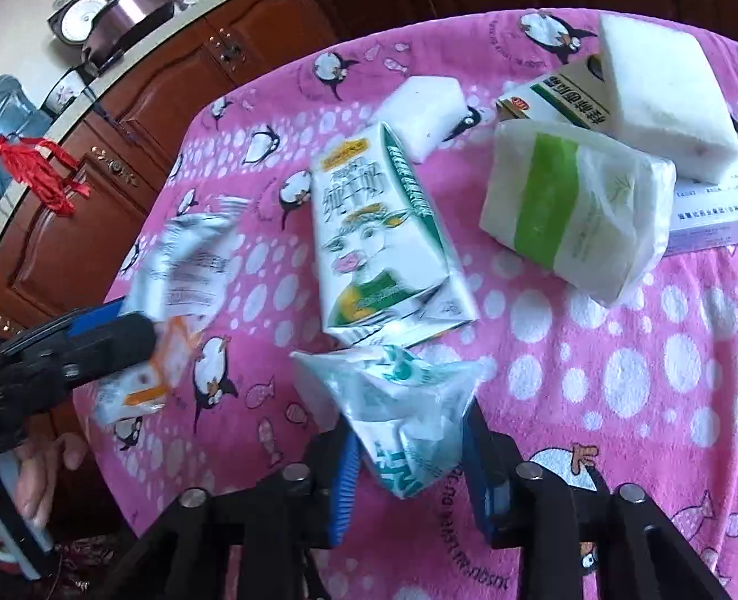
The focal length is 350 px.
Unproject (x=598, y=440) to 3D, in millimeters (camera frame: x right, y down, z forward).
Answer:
(75, 46, 90)

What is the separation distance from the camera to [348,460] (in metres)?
0.086

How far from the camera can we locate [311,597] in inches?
3.94

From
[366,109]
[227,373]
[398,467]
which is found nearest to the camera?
[398,467]

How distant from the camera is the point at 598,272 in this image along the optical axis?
0.317 ft

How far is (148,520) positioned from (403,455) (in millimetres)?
196

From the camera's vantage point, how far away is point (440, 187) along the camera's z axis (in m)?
0.180

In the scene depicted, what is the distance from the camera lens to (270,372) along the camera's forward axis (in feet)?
0.551

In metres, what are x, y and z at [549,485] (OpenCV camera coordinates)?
(0.041, 0.043, 0.064)

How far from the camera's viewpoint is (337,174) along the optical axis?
0.161 metres

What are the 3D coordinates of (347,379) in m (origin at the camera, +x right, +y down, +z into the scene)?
(-0.007, 0.023, 0.099)

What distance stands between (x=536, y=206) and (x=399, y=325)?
0.226 feet

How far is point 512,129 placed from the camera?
122mm

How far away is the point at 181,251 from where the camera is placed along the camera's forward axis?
14.2cm

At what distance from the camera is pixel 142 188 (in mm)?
657

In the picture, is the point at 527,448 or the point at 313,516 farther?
the point at 527,448

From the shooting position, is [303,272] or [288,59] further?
[288,59]

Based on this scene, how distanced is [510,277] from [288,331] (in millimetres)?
111

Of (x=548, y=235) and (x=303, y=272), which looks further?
(x=303, y=272)

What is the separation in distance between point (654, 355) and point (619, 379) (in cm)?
1.8

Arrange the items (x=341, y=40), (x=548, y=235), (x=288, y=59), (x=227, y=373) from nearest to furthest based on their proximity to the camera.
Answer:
(x=548, y=235), (x=227, y=373), (x=288, y=59), (x=341, y=40)

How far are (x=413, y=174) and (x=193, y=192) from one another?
320mm

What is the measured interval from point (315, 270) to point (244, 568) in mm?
157
